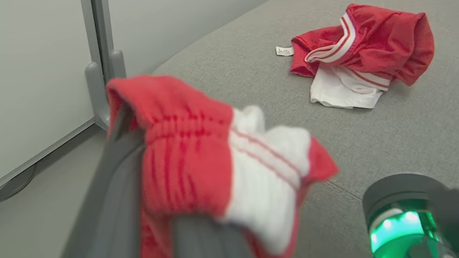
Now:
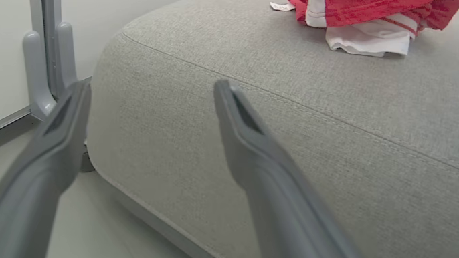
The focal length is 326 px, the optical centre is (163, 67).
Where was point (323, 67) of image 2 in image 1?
[299, 119]
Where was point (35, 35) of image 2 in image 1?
[94, 64]
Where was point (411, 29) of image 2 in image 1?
[383, 84]
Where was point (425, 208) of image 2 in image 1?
[355, 235]
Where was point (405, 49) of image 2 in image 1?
[372, 103]
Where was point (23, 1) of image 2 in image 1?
[83, 41]
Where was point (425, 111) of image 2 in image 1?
[368, 162]
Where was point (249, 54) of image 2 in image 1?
[245, 106]
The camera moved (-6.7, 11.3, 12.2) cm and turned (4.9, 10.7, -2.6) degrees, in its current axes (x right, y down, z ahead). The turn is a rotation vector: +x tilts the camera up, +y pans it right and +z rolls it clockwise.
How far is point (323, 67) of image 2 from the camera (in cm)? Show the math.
Match in image 1: (299, 119)
Lens distortion: small
Without the rotation = (299, 119) rotated by (-4.9, -10.7, 2.6) degrees = (231, 149)
Disparity in x = 231 - 323 = -92 px
Pixels from centre = 231 - 163 = 68 px
Depth = (focal length * move right - pixels from centre * move ahead) / disparity = (326 * (-6.7) - 68 * 12.2) / (-92) = (-2184.2 - 829.6) / (-92) = -3013.8 / (-92) = 32.8 cm
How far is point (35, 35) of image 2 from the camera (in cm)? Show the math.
Match in image 1: (94, 64)
Lens distortion: small
Without the rotation = (94, 64) rotated by (-4.9, -10.7, 2.6) degrees = (26, 88)
Disparity in y = 88 - 35 = 53 px
Pixels from centre = 88 - 67 = 21 px
Depth = (focal length * move down - pixels from centre * move ahead) / disparity = (326 * 11.3 - 21 * 12.2) / 53 = (3683.8 - 256.2) / 53 = 3427.6 / 53 = 64.7 cm
